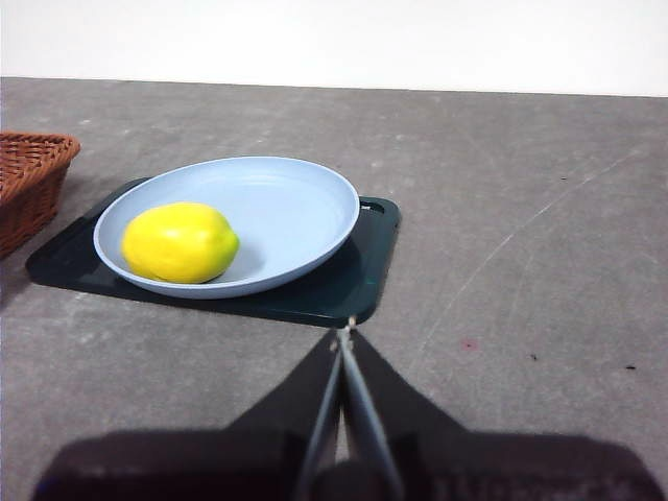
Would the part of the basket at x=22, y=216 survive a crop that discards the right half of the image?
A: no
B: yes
B
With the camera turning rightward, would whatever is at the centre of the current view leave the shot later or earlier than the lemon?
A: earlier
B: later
B
